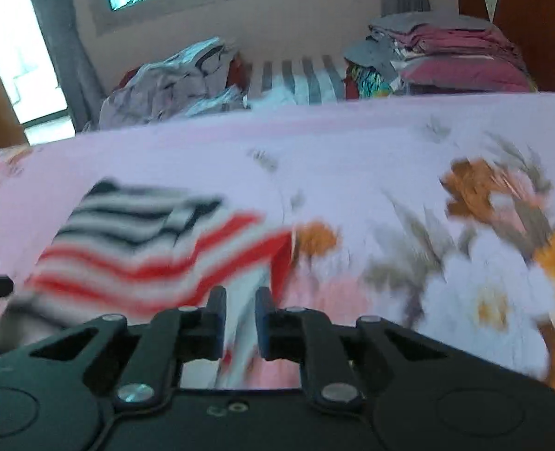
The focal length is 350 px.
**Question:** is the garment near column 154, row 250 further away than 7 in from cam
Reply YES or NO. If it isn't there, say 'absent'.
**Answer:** YES

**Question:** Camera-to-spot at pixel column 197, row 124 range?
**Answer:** approximately 20.2 in

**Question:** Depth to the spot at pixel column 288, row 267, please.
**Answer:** approximately 11.2 in

